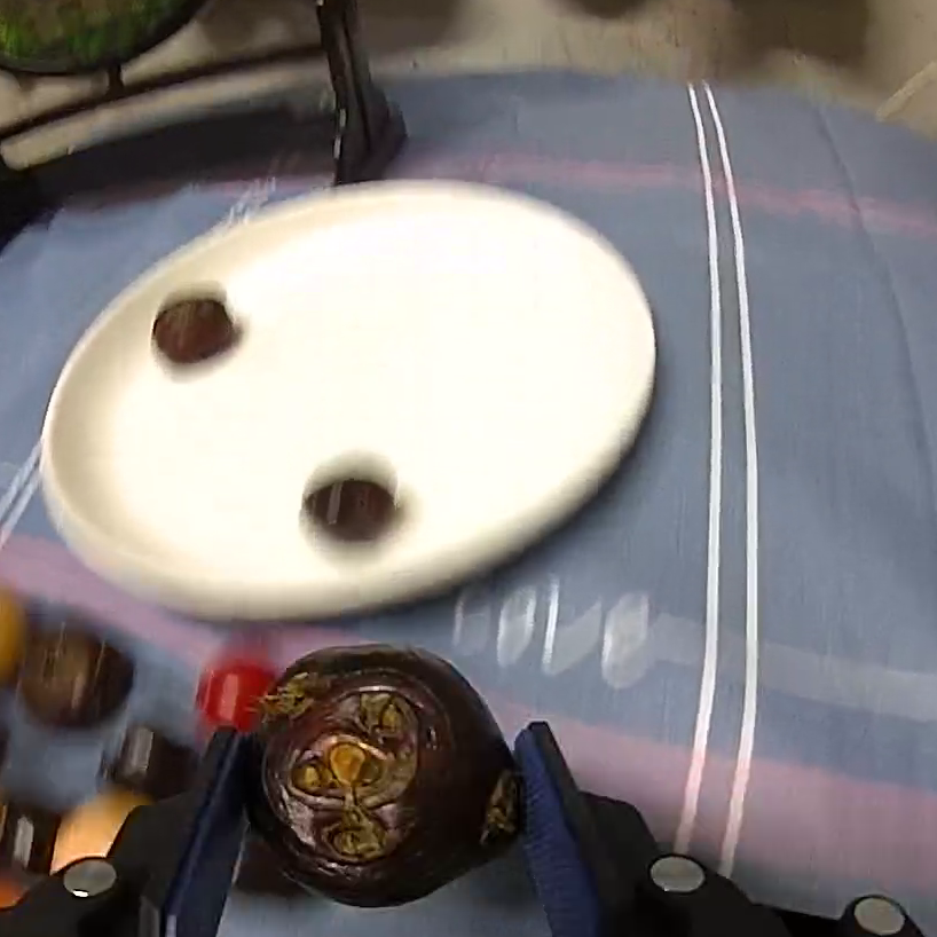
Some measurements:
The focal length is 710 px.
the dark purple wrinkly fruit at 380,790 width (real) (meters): 0.042
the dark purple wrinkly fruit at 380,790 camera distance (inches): 4.0
